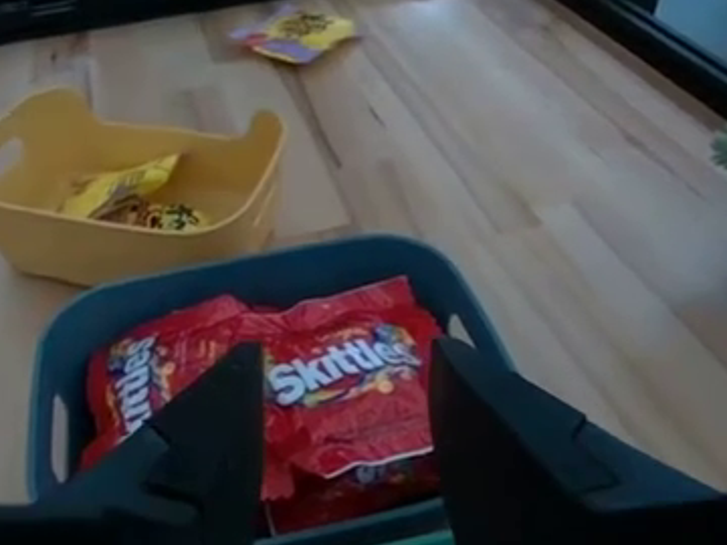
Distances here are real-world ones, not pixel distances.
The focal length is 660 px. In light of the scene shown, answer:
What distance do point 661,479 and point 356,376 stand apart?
0.152m

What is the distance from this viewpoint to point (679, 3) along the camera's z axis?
8.564 feet

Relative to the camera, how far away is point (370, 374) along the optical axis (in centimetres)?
21.7

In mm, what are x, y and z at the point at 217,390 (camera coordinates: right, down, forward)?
(-19, 15, 83)

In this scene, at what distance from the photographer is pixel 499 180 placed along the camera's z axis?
1.280 feet

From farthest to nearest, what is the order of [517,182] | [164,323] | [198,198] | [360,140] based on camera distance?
1. [360,140]
2. [517,182]
3. [198,198]
4. [164,323]

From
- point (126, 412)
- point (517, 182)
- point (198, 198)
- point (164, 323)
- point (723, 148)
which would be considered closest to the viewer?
point (126, 412)

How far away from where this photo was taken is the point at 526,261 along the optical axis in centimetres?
34.4

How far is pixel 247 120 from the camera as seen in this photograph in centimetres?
43.0

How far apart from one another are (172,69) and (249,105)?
85 mm

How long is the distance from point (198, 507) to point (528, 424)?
38 millimetres

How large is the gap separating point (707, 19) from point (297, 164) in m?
2.600

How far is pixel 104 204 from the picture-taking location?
1.002 feet

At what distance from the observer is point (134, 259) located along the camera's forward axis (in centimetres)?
28.0

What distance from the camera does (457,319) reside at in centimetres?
25.0

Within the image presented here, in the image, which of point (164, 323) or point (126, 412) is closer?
point (126, 412)

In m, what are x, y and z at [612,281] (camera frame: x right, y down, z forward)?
(0.118, 0.004, 0.336)

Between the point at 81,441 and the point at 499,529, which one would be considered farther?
the point at 81,441

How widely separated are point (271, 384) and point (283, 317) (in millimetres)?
37

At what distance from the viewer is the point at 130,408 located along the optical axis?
0.697ft

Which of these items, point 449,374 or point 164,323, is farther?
point 164,323

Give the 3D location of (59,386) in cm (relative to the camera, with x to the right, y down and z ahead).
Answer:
(-10.8, 4.1, 22.2)

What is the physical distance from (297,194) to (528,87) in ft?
0.628
